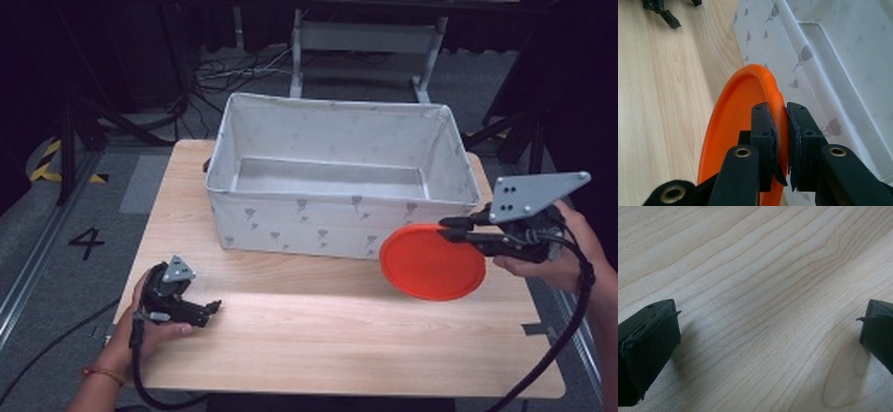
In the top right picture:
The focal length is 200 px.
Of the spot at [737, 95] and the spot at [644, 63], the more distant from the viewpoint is the spot at [644, 63].
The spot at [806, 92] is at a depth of 24.8cm.
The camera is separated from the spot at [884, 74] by 43.6cm.
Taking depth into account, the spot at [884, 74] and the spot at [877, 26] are 10.5cm apart.
